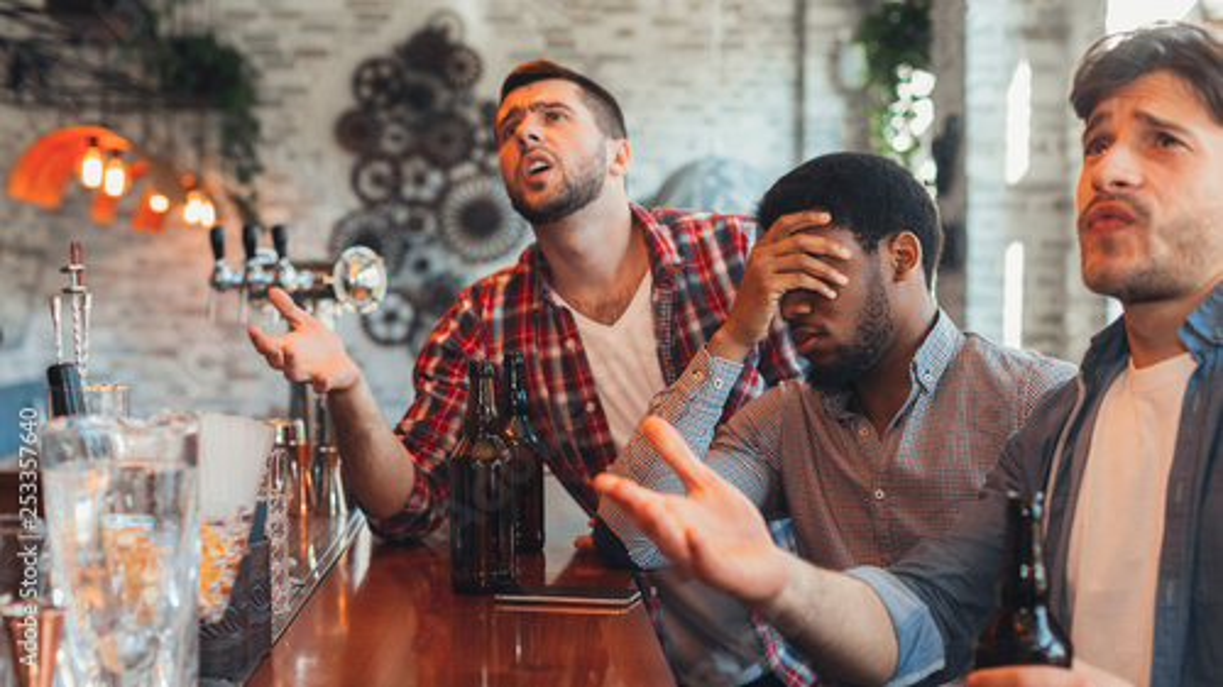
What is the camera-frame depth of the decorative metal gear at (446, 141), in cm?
629.7
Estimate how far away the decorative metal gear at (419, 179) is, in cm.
630.1
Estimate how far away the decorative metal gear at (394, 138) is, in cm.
630.1
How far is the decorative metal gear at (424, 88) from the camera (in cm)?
629.3
